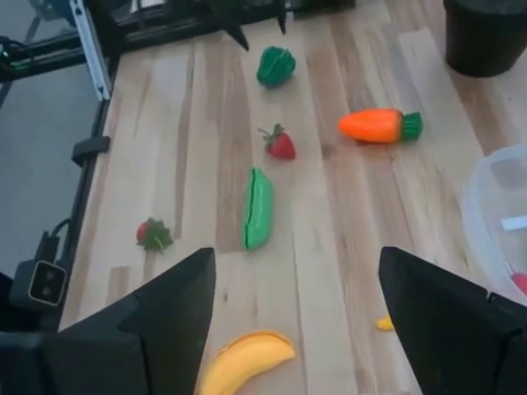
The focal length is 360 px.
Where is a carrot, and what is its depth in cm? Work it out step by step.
Position in the image: (377, 125)
Edge pixels: (338, 125), (422, 125)
Size in the image = 422 − 338 = 84 px
True size ≈ 9.2 cm
Depth = focal length × true size / size in the image = 360 × 9.2 / 84 = 39.4 cm
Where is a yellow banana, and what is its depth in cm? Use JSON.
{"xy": [261, 349], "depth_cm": 31.9}
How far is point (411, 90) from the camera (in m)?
0.457
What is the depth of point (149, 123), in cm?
53.1
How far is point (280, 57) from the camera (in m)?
0.482
